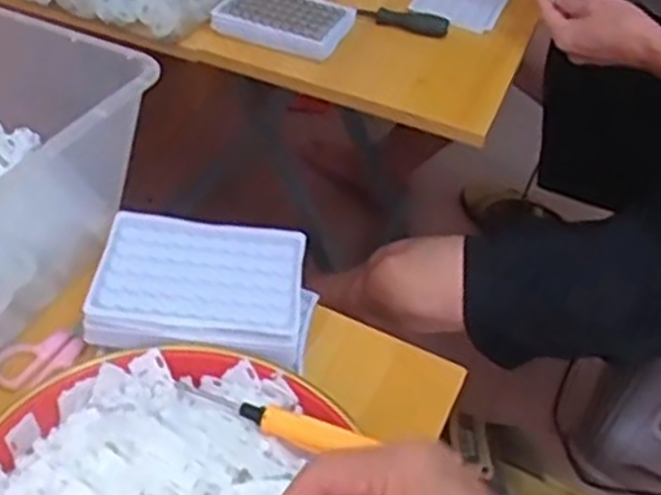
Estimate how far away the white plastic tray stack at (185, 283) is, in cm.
55.9
